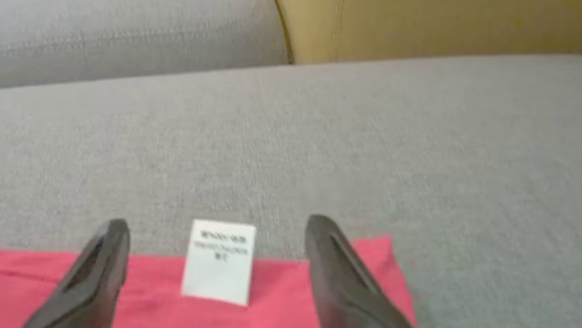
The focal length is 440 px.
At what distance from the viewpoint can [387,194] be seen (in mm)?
226

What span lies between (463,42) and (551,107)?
0.19m

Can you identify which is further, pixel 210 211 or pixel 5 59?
pixel 5 59

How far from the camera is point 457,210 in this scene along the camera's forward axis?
22.1cm

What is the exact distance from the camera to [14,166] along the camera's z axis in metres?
0.23

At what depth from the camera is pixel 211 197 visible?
0.21m

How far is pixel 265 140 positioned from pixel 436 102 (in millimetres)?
116

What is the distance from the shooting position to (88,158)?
0.776 feet

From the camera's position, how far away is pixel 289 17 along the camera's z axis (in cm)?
54.5

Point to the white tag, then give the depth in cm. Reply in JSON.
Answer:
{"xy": [219, 262], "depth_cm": 18.1}

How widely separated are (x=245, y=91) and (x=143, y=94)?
0.238 ft

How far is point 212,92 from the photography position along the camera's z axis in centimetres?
30.7

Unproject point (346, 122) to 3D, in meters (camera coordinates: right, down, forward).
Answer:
(0.031, -0.024, 0.275)

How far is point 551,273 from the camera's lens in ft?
0.65

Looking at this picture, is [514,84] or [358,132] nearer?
[358,132]

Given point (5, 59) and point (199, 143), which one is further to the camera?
point (5, 59)

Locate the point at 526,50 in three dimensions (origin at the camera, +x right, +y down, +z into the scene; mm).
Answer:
(234, -113, 497)

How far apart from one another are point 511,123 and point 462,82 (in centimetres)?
5.6
